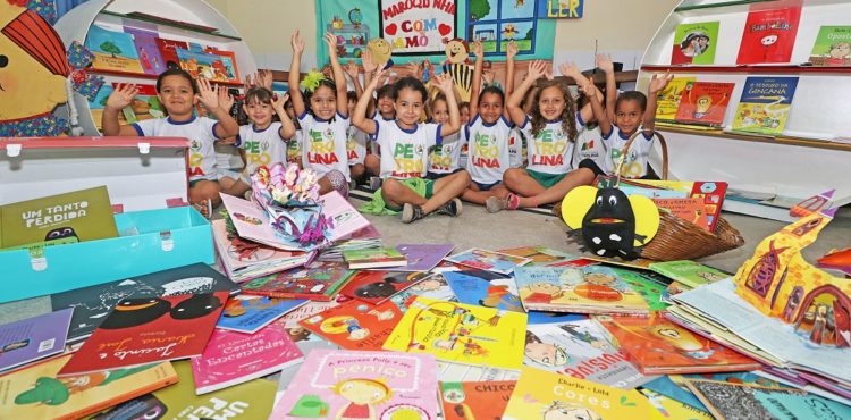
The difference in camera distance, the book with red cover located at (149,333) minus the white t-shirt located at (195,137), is -1.21 meters.
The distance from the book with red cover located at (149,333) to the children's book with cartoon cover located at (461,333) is 0.59 meters.
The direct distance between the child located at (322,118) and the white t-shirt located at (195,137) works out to 0.52 meters.
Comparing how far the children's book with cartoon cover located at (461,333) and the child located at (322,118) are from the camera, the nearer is the children's book with cartoon cover.
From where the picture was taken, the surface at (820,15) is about 2.04 meters away.
